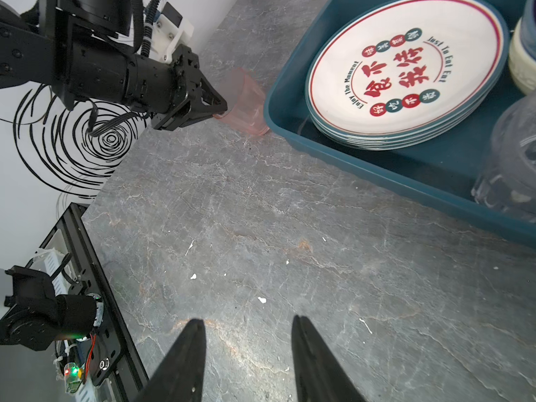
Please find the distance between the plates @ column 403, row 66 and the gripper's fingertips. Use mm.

336 millimeters.

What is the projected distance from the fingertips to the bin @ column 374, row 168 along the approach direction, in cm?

14.3 centimeters.

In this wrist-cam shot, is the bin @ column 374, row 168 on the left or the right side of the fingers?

Right.

